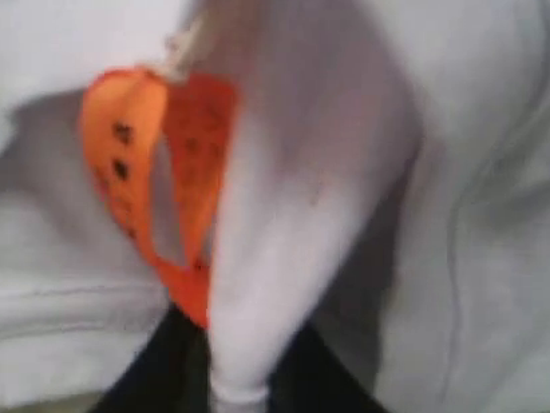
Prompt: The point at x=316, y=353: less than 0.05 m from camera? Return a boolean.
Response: false

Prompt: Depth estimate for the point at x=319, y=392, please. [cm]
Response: Close to 8.2 cm.

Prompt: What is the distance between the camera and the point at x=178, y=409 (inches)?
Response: Depth: 3.0 in.

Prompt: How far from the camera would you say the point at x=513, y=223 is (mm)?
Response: The depth is 118 mm.

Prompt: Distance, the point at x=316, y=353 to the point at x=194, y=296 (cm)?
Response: Approximately 2.2 cm.

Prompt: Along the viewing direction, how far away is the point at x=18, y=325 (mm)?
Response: About 129 mm.

